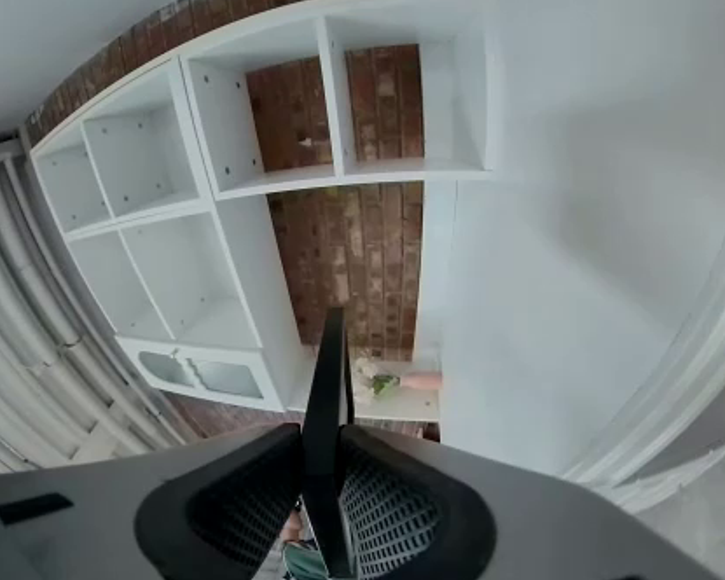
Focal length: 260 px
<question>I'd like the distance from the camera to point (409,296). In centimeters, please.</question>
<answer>91.6 centimeters</answer>
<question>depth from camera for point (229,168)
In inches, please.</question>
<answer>18.2 inches</answer>
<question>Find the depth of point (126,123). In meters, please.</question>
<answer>0.451 meters</answer>
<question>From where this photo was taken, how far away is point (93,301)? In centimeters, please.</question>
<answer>100.4 centimeters</answer>
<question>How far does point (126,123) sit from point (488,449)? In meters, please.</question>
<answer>1.062 meters</answer>
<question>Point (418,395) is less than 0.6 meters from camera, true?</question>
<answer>no</answer>
